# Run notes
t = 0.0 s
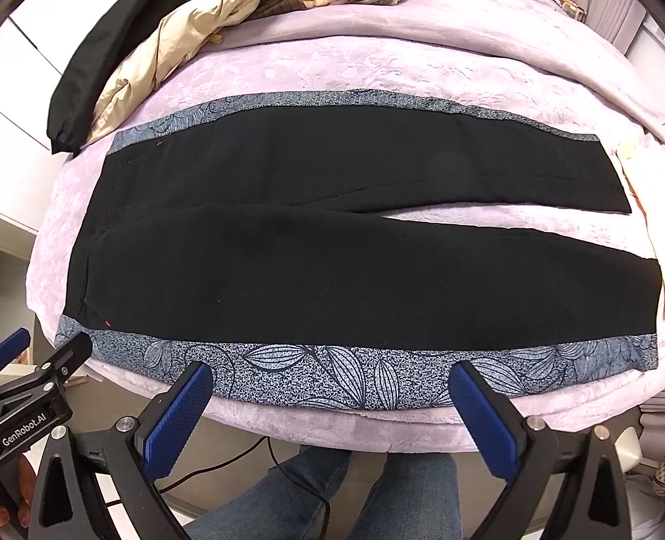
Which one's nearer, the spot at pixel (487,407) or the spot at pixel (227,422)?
The spot at pixel (487,407)
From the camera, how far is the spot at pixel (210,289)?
23.5 centimetres
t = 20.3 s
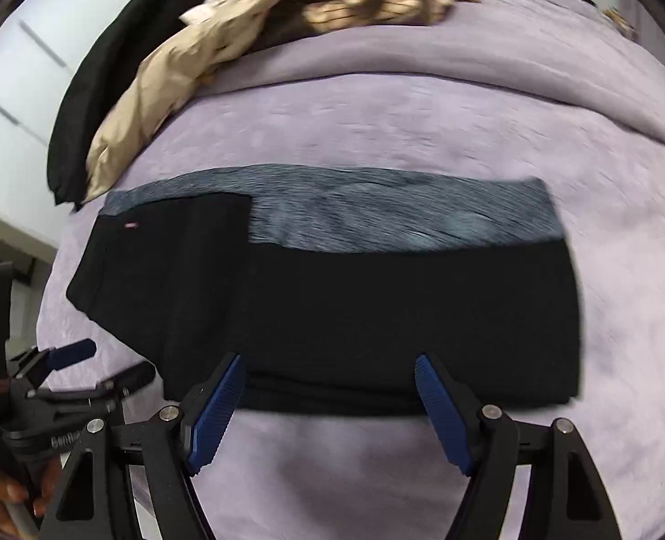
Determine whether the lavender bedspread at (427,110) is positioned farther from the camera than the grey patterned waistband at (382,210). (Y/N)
Y
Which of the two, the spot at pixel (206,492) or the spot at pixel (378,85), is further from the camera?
The spot at pixel (378,85)
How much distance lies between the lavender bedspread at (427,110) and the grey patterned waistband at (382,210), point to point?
13.3 centimetres
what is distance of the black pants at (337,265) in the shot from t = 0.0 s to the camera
23.2 centimetres
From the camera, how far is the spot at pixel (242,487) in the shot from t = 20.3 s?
15.9 centimetres
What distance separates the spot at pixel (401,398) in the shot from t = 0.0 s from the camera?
19.5 centimetres
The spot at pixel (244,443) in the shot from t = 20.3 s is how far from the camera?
17.3 centimetres
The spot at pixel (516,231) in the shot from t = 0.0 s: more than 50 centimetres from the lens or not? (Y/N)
N
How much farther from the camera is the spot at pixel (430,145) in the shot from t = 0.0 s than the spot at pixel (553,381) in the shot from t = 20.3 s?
14.7 centimetres
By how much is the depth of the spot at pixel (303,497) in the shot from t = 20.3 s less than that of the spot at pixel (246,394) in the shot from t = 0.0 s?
6.3 centimetres
